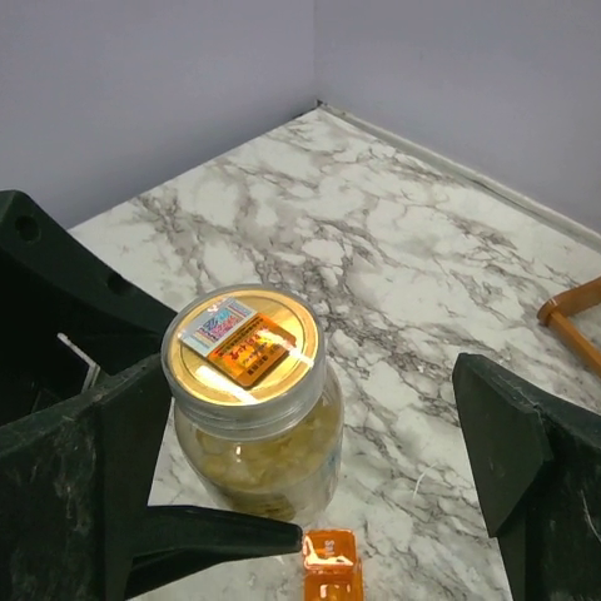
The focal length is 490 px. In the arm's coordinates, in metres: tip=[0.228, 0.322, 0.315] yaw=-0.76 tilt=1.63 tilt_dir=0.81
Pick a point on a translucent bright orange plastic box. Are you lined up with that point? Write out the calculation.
Translucent bright orange plastic box: at (334, 579)
Going straight down, the gripper lands at: (312, 363)
Offset right in the picture ≈ 0.014 m
Offset up in the picture ≈ 0.007 m (as if seen from straight overhead; perspective puts the point's pixel below the landing spot)
Picture right, in the arm's axes = (cos(yaw), sin(yaw)) = (cos(-0.76), sin(-0.76)) = (0.725, -0.689)
Picture up, in the arm's axes = (-sin(yaw), cos(yaw)) = (0.689, 0.725)
Move = offset right * picture right + offset up * picture up = 0.014 * (0.725, -0.689) + 0.007 * (0.689, 0.725) = (0.015, -0.005) m
Goal = tip + move = (0.228, 0.322) + (0.015, -0.005) = (0.243, 0.317) m
Length of the move = sqrt(0.015^2 + (-0.005)^2) = 0.016 m
Lined up (within 0.02 m)? 0.016 < 0.02, so yes
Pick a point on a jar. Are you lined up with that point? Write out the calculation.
Jar: at (259, 410)
Going straight down, the gripper lands at: (312, 363)
Offset right in the picture ≈ -0.010 m
Offset up in the picture ≈ -0.032 m
Picture right, in the arm's axes = (cos(yaw), sin(yaw)) = (cos(-0.76), sin(-0.76)) = (0.725, -0.689)
Picture up, in the arm's axes = (-sin(yaw), cos(yaw)) = (0.689, 0.725)
Move = offset right * picture right + offset up * picture up = -0.010 * (0.725, -0.689) + (-0.032) * (0.689, 0.725) = (-0.029, -0.016) m
Goal = tip + move = (0.228, 0.322) + (-0.029, -0.016) = (0.199, 0.306) m
Length of the move = sqrt((-0.029)^2 + (-0.016)^2) = 0.033 m
Lined up (within 0.02 m)? 0.033 >= 0.02, so no
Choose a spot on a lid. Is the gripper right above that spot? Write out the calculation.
Lid: at (242, 351)
Going straight down, the gripper lands at: (312, 363)
Offset right in the picture ≈ -0.015 m
Offset up in the picture ≈ -0.017 m (as if seen from straight overhead; perspective puts the point's pixel above the landing spot)
Picture right, in the arm's axes = (cos(yaw), sin(yaw)) = (cos(-0.76), sin(-0.76)) = (0.725, -0.689)
Picture up, in the arm's axes = (-sin(yaw), cos(yaw)) = (0.689, 0.725)
Move = offset right * picture right + offset up * picture up = -0.015 * (0.725, -0.689) + (-0.017) * (0.689, 0.725) = (-0.023, -0.002) m
Goal = tip + move = (0.228, 0.322) + (-0.023, -0.002) = (0.205, 0.320) m
Length of the move = sqrt((-0.023)^2 + (-0.002)^2) = 0.023 m
Lined up (within 0.02 m)? 0.023 >= 0.02, so no
